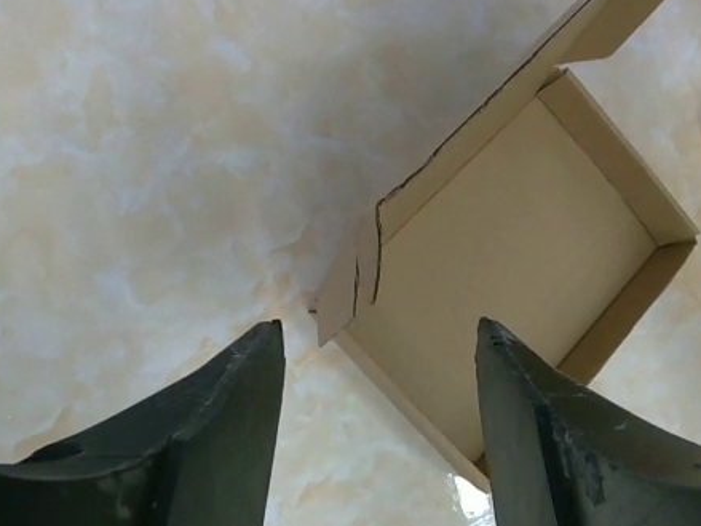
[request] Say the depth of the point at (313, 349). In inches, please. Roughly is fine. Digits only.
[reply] 13
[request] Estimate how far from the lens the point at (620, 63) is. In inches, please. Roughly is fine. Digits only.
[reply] 16
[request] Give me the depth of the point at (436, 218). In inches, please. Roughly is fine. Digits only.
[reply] 14
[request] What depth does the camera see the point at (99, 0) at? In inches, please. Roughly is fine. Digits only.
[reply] 13
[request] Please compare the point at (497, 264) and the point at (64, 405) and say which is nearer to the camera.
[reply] point at (64, 405)
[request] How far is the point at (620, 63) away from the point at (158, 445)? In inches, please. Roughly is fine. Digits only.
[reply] 16
